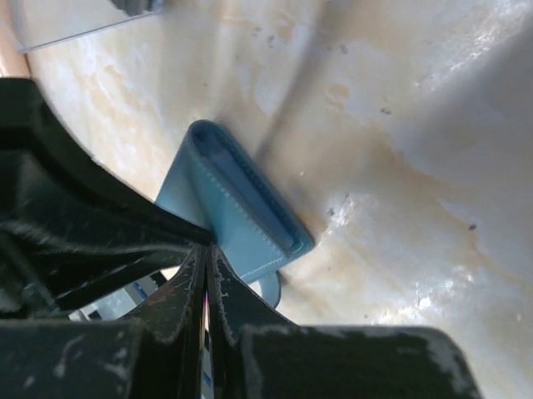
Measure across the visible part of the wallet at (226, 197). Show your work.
True span ~ 7.4 cm
Endpoints: (176, 153), (295, 258)
Span in pixels = sqrt((295 - 176)**2 + (258 - 153)**2) = 159 px
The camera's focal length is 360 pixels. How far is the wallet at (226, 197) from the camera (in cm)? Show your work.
Distance from the camera = focal length * true span / span in pixels = 360 * 7.4 / 159 = 16.8 cm
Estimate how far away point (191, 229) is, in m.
0.18
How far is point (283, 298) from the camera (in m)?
0.20
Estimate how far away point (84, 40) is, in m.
0.24
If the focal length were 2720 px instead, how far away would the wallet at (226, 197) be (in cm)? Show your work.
Distance from the camera = focal length * true span / span in pixels = 2720 * 7.4 / 159 = 126.6 cm
